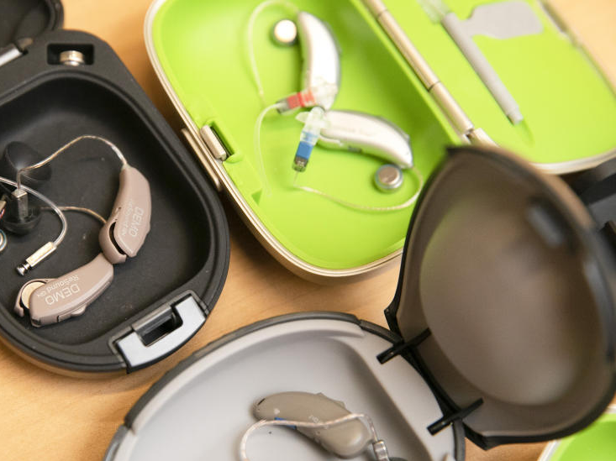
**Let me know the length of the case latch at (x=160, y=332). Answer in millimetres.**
26 mm

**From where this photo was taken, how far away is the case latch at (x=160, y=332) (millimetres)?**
261 mm

